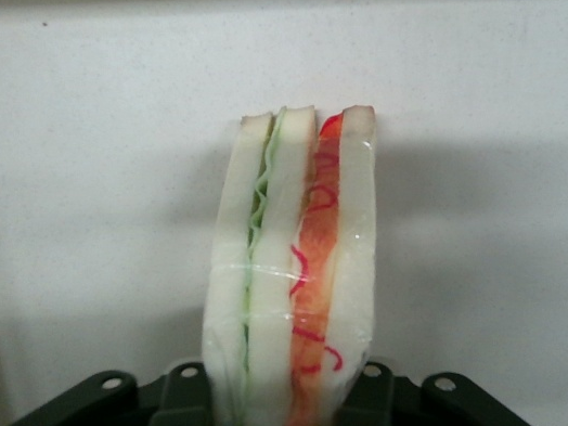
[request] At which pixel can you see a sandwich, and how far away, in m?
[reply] (299, 284), 0.114 m
